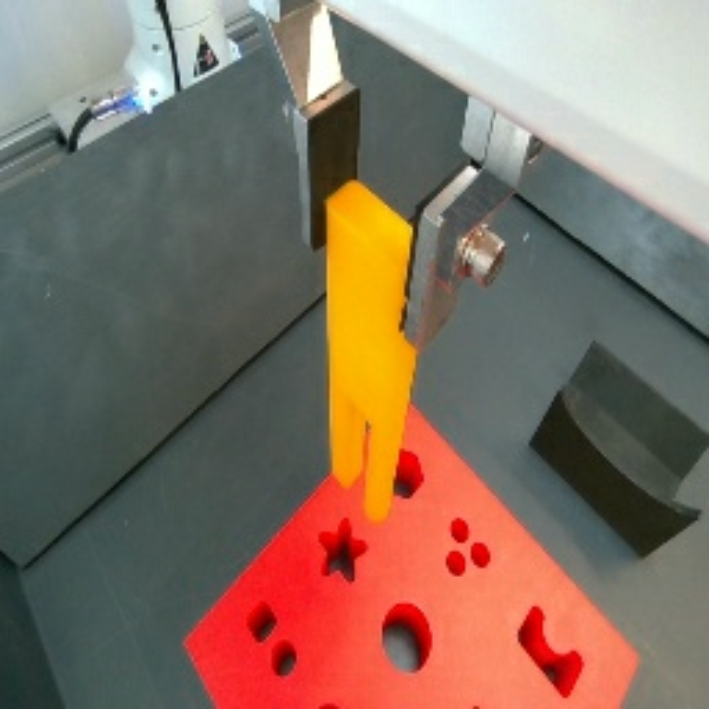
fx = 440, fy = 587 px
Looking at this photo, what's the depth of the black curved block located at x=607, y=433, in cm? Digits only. 42.9
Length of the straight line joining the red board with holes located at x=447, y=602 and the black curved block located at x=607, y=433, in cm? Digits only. 23.1
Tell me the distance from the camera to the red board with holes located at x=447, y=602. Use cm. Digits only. 31.9
